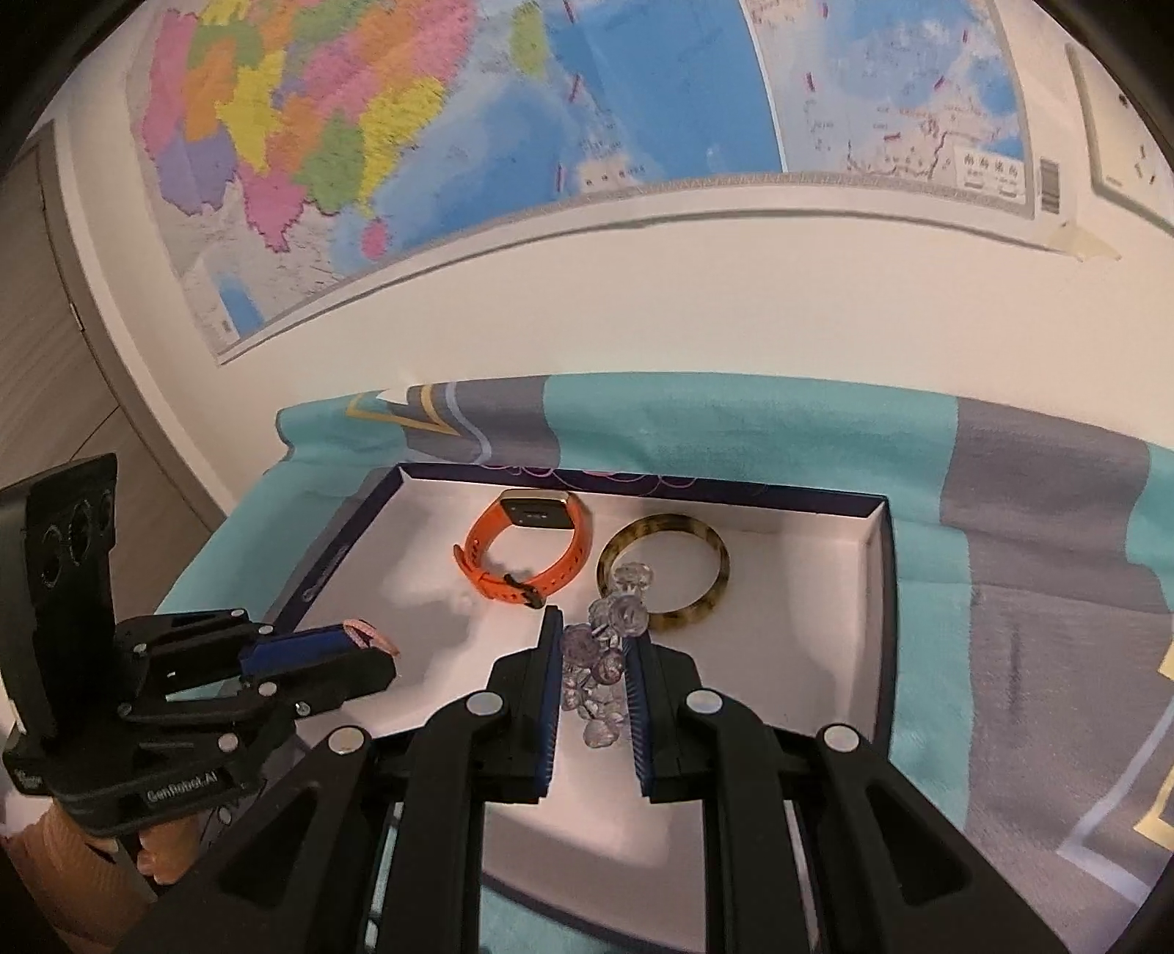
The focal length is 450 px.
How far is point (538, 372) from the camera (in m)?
0.301
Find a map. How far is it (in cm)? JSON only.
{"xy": [373, 170], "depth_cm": 21.8}
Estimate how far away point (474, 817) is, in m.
0.056
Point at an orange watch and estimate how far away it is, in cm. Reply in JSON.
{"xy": [519, 508], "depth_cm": 24.3}
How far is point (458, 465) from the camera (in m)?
0.270
